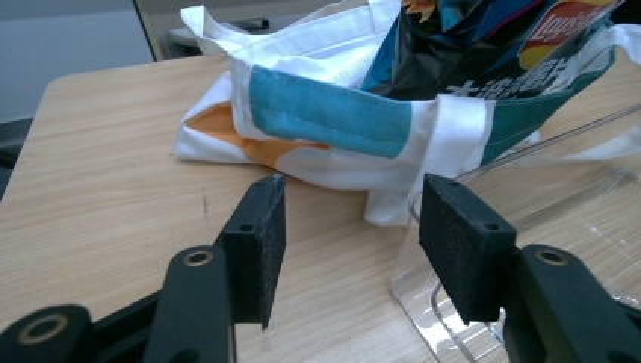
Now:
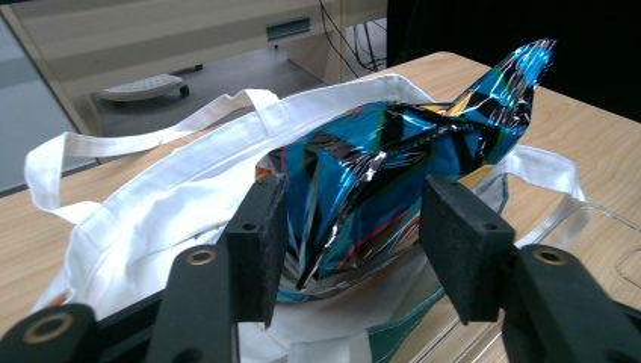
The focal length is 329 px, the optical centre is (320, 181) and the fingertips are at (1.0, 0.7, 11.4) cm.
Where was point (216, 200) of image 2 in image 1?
[323, 76]
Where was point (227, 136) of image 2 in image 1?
[339, 24]
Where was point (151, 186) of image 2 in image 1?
[275, 50]
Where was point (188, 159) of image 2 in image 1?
[306, 36]
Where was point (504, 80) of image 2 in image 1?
out of view
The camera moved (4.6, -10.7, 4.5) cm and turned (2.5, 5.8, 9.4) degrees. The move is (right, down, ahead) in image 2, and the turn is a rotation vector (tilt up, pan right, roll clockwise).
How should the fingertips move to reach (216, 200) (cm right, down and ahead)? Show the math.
Match in image 1: (323, 76)
Lens distortion: small
With the camera's turn undone = (323, 76) rotated by (-2.5, -5.8, -9.4) degrees = (274, 95)
Disparity in y = 95 - 200 = -105 px
Pixels from centre = 95 - 181 = -86 px
Depth = (focal length × move down - pixels from centre × move ahead) / disparity = (329 × (-10.7) - (-86) × 4.5) / (-105) = (-3520.3 - (-387)) / (-105) = -3133.3 / (-105) = 29.8 cm
Right of the camera = (x - centre x) × depth / focal length = (216 - 320) × 29.8 / 329 = -9.4 cm
Down from the camera = (y - centre y) × depth / focal length = (200 - 181) × 29.8 / 329 = 1.7 cm
From the fingertips = (right, down, depth) - fingertips = (-9.4, 1.7, 29.8) - (1.0, 0.7, 11.4) = (-10.4, 1.0, 18.4) cm
If I closed now, would that point be between the fingertips? no
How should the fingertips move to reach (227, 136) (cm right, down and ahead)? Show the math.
Match in image 1: (339, 24)
Lens distortion: small
With the camera's turn undone = (339, 24) rotated by (-2.5, -5.8, -9.4) degrees = (281, 42)
Disparity in y = 42 - 136 = -94 px
Pixels from centre = 42 - 181 = -139 px
Depth = (focal length × move down - pixels from centre × move ahead) / disparity = (329 × (-10.7) - (-139) × 4.5) / (-94) = (-3520.3 - (-625.5)) / (-94) = -2894.8 / (-94) = 30.8 cm
Right of the camera = (x - centre x) × depth / focal length = (227 - 320) × 30.8 / 329 = -8.7 cm
Down from the camera = (y - centre y) × depth / focal length = (136 - 181) × 30.8 / 329 = -4.2 cm
From the fingertips = (right, down, depth) - fingertips = (-8.7, -4.2, 30.8) - (1.0, 0.7, 11.4) = (-9.7, -4.9, 19.4) cm
If I closed now, would that point be between the fingertips? no
